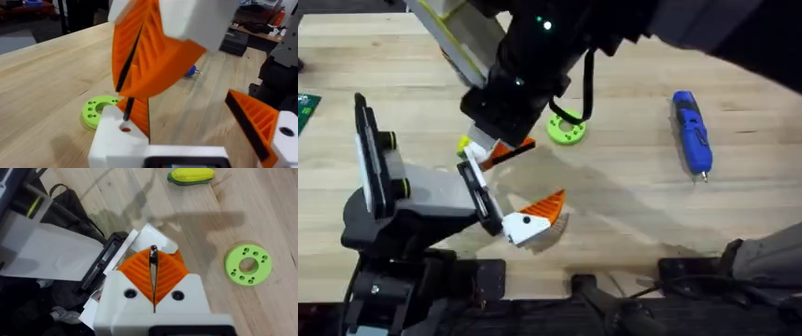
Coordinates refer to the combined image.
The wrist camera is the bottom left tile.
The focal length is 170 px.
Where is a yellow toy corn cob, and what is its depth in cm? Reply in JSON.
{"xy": [191, 175], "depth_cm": 32.5}
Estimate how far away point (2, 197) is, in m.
0.099
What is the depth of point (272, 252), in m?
0.365
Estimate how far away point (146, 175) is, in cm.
37.7
